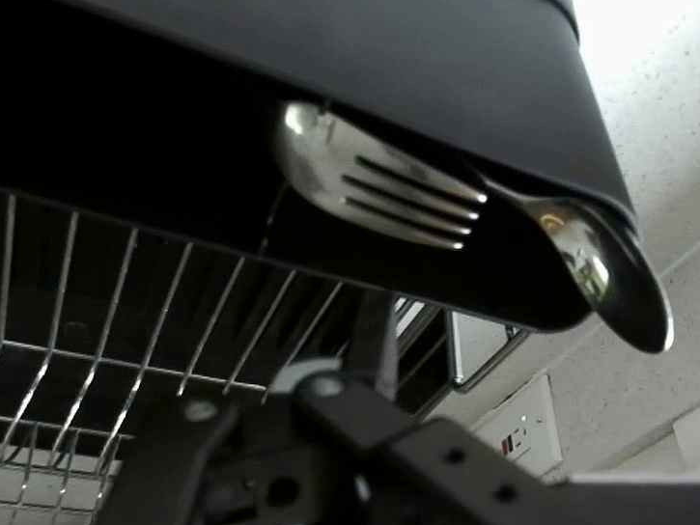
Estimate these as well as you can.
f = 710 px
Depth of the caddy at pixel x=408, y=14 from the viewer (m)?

0.196

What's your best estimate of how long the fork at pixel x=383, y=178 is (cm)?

5.2

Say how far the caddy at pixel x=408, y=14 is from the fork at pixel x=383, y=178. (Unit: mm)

56

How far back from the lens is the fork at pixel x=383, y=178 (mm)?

167

